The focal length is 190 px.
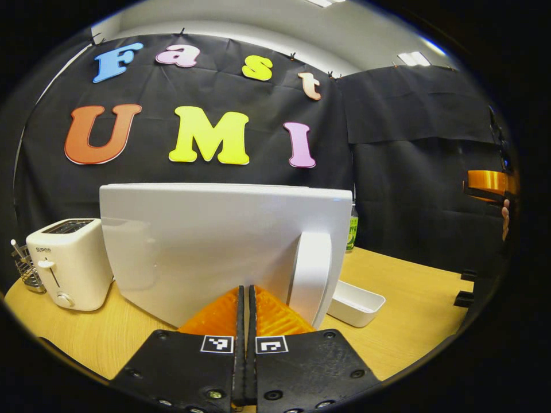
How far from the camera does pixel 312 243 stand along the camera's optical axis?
12.7cm

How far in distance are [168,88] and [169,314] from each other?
855mm

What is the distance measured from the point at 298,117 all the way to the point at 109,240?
981mm

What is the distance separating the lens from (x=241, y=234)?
0.454ft

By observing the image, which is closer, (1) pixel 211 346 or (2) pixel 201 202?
(1) pixel 211 346

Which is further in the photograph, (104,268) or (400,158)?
(400,158)

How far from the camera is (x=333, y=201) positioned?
134 millimetres

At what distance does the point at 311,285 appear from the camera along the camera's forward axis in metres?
0.112

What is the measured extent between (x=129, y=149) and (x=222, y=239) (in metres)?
0.622

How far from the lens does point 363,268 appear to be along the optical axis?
47.2cm

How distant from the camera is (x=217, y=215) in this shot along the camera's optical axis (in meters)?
0.138

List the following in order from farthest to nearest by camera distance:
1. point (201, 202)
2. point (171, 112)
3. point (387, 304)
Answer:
1. point (171, 112)
2. point (387, 304)
3. point (201, 202)

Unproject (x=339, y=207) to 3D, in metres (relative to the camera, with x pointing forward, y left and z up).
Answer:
(0.135, -0.049, -0.001)

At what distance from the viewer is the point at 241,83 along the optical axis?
696 millimetres

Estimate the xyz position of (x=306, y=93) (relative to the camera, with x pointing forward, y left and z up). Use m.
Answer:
(0.904, -0.213, 0.766)

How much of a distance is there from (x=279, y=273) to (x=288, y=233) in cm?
3.9

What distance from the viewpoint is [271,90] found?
0.787m

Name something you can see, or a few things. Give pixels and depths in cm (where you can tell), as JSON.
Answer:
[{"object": "white toaster", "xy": [67, 264]}, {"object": "white handle", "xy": [311, 275], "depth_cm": 11.2}, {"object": "wire utensil holder", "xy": [24, 268]}]
